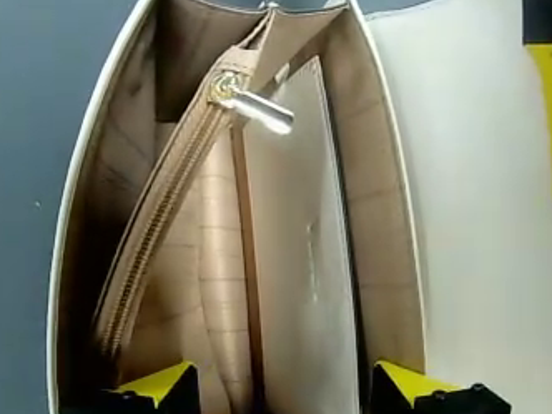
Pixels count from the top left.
* **nearer of point x=205, y=128 and point x=5, y=388:** point x=205, y=128
* **more distant of point x=115, y=394 / point x=245, y=278:** point x=245, y=278
* **farther one between point x=17, y=404 and point x=306, y=4:** point x=306, y=4
